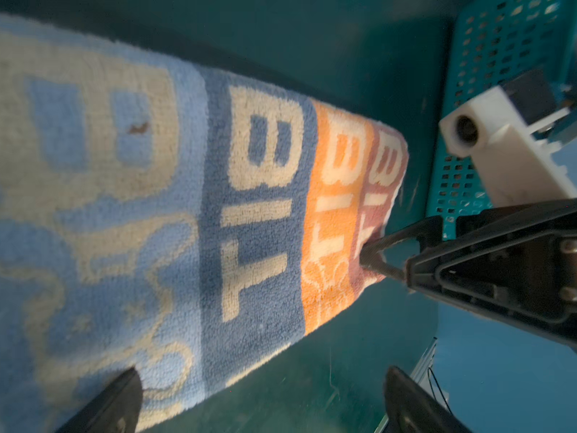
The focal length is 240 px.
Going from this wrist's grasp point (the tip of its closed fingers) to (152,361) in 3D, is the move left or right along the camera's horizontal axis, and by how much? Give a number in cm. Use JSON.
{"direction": "left", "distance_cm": 4.2}

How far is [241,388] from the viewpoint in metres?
0.140

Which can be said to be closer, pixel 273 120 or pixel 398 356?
pixel 273 120

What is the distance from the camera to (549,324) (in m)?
0.128

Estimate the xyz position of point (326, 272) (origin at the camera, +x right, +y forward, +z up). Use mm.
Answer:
(25, 171, -37)

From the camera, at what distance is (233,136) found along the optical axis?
96 millimetres

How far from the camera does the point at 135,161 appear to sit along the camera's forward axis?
0.073 m

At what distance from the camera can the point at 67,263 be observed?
0.065m

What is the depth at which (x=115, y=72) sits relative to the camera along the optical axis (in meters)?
0.066

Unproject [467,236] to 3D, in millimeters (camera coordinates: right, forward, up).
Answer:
(100, 149, -11)

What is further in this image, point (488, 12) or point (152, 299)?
point (488, 12)

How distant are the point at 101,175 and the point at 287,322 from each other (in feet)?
0.388

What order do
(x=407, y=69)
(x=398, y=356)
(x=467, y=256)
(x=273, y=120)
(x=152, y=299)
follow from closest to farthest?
(x=152, y=299) → (x=273, y=120) → (x=467, y=256) → (x=407, y=69) → (x=398, y=356)

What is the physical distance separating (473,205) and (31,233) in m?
0.389

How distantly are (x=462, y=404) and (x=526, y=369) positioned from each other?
153 mm

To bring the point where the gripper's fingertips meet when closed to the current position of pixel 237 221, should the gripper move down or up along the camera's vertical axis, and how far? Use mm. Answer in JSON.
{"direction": "up", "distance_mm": 52}

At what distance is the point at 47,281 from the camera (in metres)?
0.062

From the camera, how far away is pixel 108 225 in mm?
71

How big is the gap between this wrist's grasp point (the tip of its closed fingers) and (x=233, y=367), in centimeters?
3.3

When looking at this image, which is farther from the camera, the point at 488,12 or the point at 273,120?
the point at 488,12

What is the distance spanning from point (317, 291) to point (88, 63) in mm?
154

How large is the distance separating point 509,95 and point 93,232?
0.223m

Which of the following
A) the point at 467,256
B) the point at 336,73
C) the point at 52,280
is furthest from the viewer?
the point at 336,73

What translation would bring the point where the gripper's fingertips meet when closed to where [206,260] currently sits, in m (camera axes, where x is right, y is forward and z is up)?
(-0.024, 0.007, 0.036)

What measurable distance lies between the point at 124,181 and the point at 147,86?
28mm

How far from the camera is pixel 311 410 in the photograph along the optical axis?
0.210m

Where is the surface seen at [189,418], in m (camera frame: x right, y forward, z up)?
(-0.051, 0.114, -0.095)
